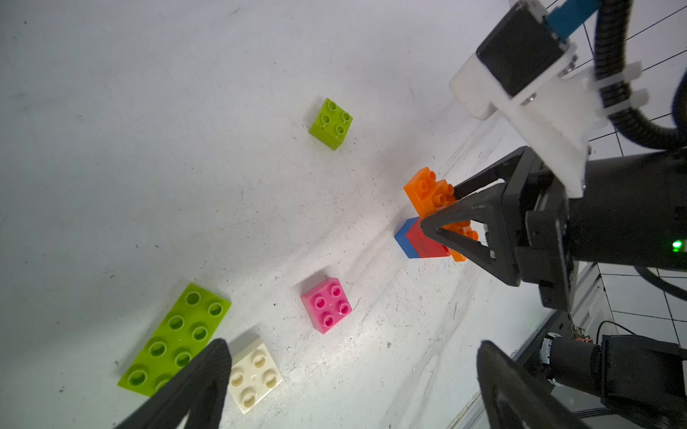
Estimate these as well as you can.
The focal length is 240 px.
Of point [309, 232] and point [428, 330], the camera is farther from point [428, 330].
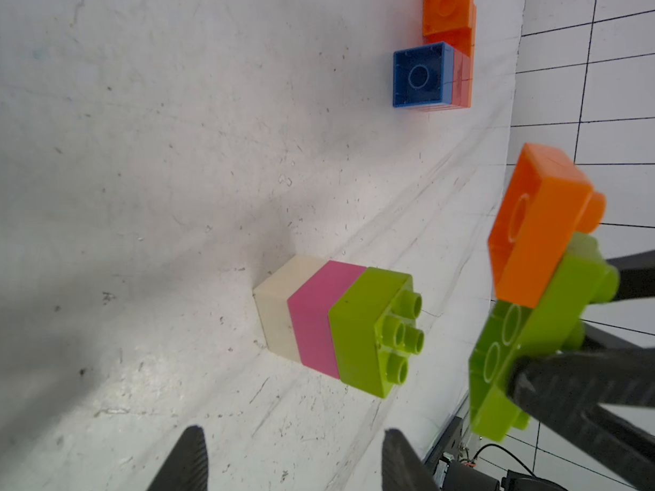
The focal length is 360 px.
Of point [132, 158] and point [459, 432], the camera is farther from point [459, 432].
